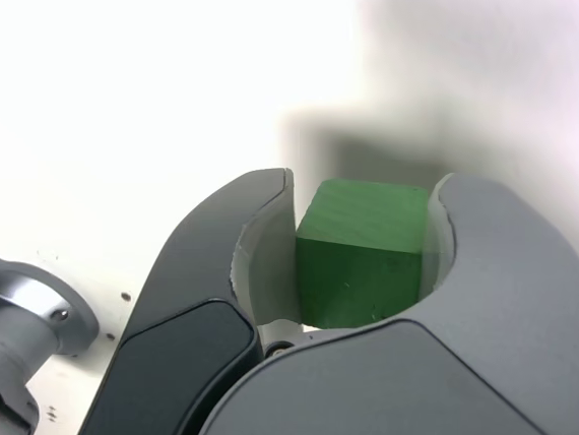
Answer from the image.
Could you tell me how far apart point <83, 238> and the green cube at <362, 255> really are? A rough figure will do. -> It comes to 10 inches.
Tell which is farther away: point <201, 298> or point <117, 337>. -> Point <117, 337> sits farther back.
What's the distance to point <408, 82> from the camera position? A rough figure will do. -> Its depth is about 7 inches.
